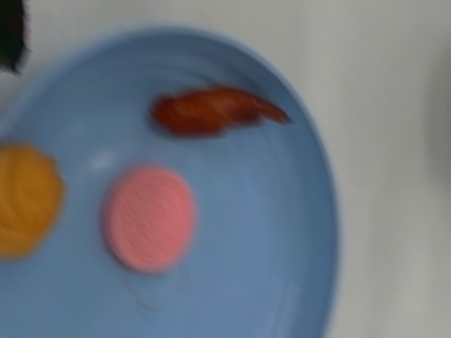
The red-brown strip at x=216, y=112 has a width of two centimetres.
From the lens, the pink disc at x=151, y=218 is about thirty centimetres away.
